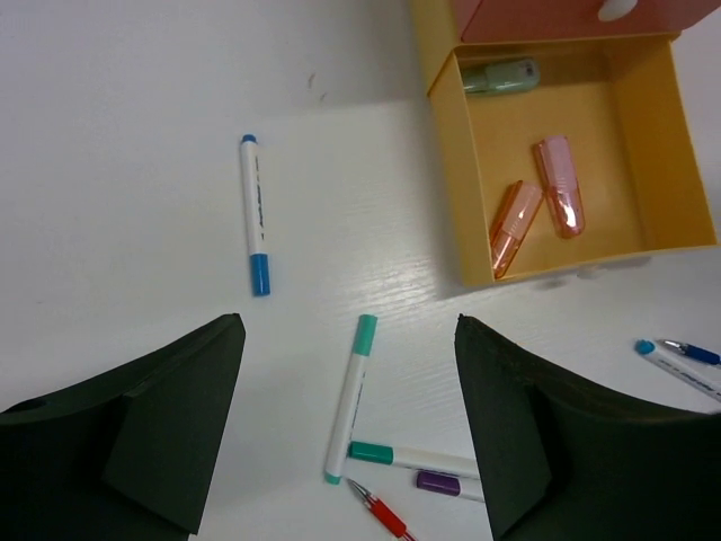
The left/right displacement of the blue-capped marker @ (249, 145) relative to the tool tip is 8cm left.
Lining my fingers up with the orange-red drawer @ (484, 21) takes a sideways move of 8cm right.
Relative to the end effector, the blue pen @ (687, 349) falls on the right.
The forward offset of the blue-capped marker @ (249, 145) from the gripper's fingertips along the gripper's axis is 21cm.
